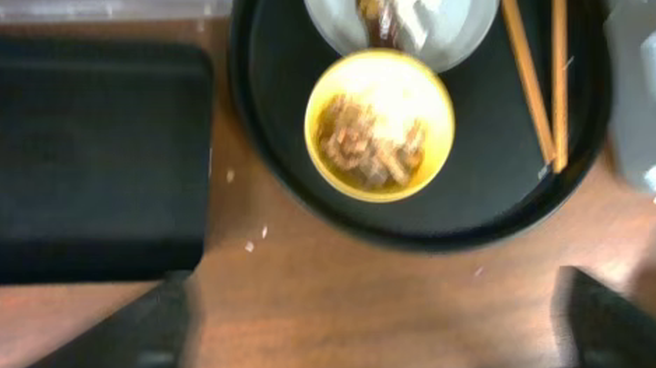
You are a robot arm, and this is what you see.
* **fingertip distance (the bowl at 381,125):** 12.1 inches
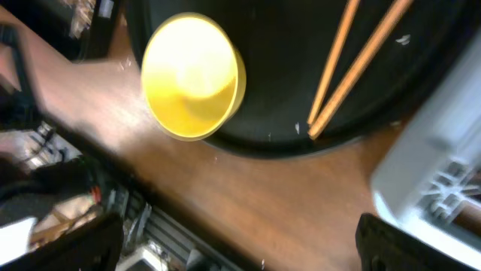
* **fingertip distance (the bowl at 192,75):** 9.2 inches
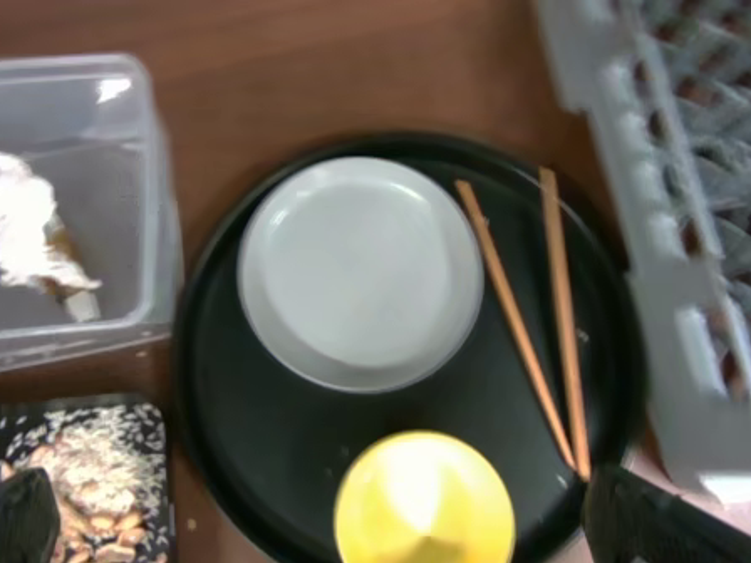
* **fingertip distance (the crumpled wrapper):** 16.2 inches
